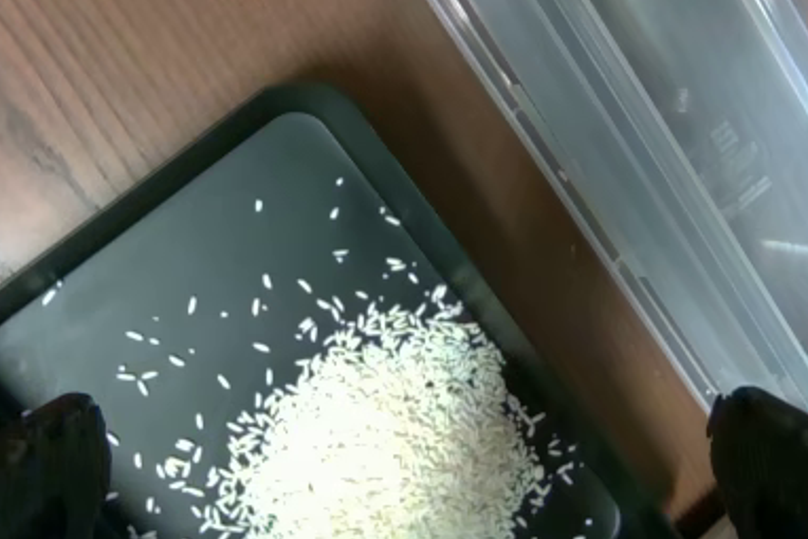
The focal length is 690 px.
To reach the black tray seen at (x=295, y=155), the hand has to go left.
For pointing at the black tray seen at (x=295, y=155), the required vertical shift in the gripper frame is down.
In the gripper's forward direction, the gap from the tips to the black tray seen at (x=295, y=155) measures 18.4 cm.
